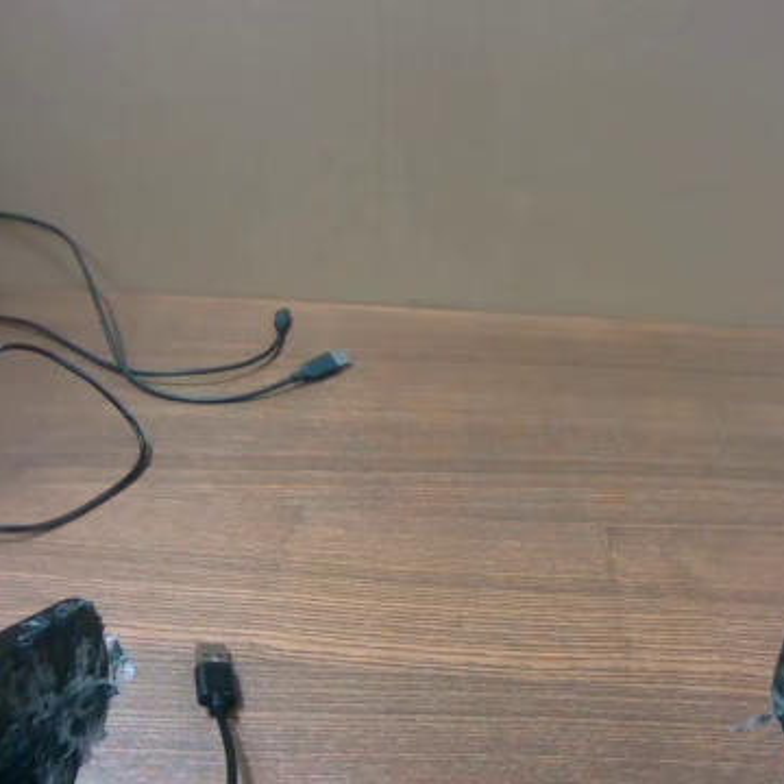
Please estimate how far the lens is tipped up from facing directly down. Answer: roughly 60 deg
